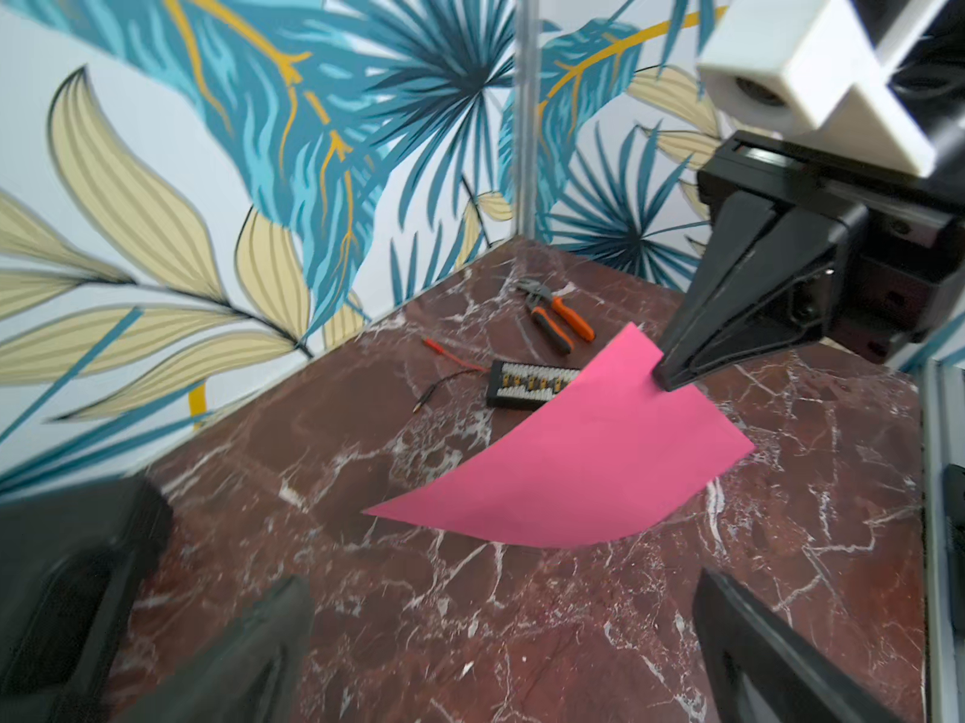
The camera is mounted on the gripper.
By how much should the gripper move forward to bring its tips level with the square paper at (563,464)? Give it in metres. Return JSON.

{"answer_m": 0.103}

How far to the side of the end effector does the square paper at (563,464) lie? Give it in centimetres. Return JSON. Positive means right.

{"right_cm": 3.2}

